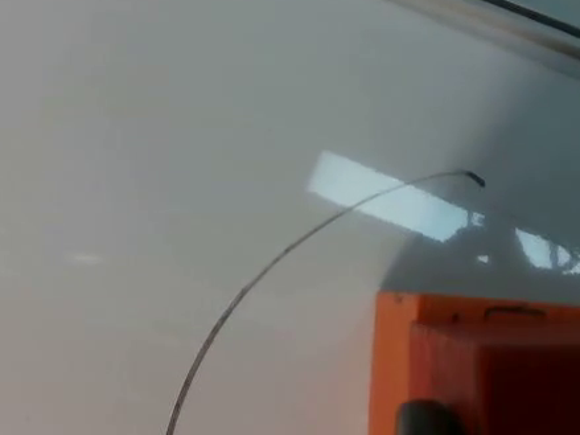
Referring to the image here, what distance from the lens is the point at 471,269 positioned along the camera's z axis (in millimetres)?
203

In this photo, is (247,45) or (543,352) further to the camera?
(247,45)

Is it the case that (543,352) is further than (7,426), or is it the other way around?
(7,426)

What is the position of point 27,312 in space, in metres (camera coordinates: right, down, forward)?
(-0.064, 0.023, 0.202)

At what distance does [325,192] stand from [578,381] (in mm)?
106

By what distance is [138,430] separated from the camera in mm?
200

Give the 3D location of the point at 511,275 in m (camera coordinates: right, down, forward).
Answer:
(0.056, 0.015, 0.203)

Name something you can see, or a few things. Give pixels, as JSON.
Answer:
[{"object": "orange cube", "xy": [390, 398]}]

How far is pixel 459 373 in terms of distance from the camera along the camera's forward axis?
0.380 feet

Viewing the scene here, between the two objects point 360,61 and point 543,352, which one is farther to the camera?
point 360,61

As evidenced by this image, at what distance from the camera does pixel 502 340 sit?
0.114 metres

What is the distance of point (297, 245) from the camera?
8.00 inches

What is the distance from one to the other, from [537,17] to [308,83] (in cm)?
6.2

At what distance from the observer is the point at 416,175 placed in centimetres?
20.4

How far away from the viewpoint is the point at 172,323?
7.95 inches

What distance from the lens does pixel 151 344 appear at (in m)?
0.202
